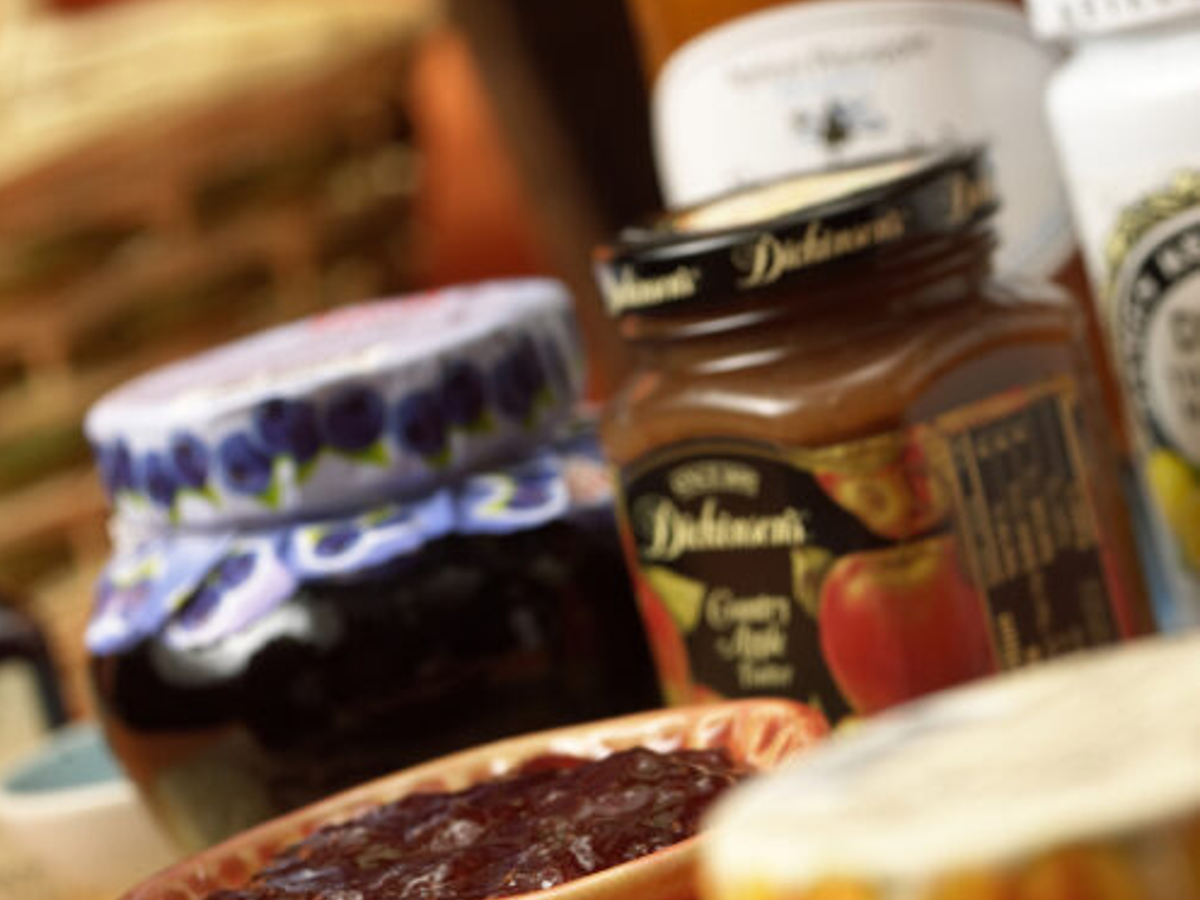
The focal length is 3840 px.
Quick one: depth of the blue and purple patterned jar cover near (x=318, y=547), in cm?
70.1 cm
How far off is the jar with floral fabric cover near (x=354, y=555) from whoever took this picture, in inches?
27.4 in
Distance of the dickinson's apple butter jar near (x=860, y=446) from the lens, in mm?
615 mm
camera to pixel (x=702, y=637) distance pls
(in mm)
653 mm
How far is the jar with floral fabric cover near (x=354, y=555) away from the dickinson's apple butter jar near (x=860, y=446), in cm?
11.6 cm
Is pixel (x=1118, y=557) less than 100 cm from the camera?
Yes
